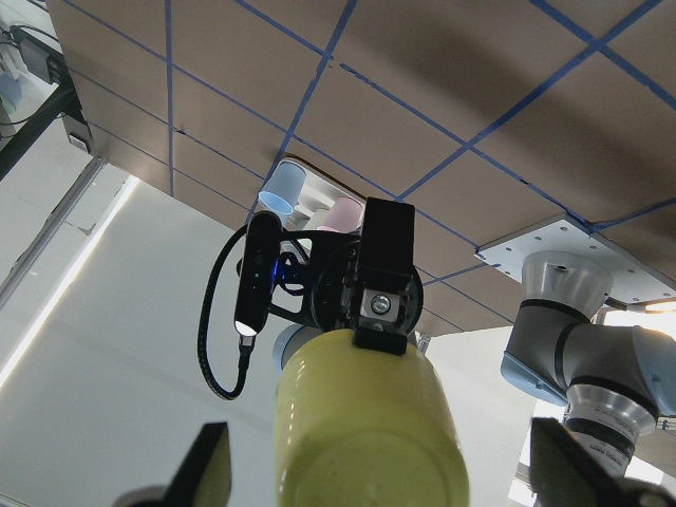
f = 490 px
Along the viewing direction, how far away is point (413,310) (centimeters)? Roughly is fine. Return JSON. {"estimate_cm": 32}
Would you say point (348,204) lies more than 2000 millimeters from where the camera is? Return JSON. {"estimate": false}
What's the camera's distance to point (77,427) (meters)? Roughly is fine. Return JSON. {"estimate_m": 2.22}
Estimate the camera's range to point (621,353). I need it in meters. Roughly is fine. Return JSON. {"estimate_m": 0.68}
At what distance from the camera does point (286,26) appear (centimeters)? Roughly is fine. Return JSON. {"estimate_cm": 66}
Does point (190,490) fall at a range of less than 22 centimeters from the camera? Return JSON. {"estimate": true}
